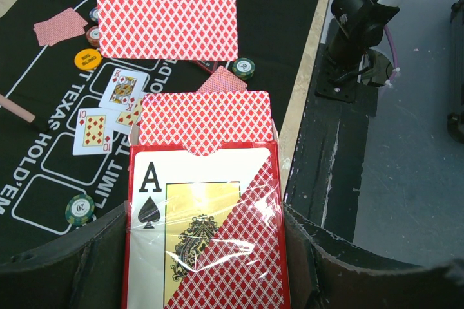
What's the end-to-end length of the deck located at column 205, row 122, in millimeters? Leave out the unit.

61

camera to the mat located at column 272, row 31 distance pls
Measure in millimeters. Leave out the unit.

563

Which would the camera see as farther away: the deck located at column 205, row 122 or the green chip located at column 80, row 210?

green chip

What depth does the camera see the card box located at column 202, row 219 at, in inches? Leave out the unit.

4.3

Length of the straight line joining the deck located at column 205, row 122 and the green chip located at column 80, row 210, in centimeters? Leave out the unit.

35.3

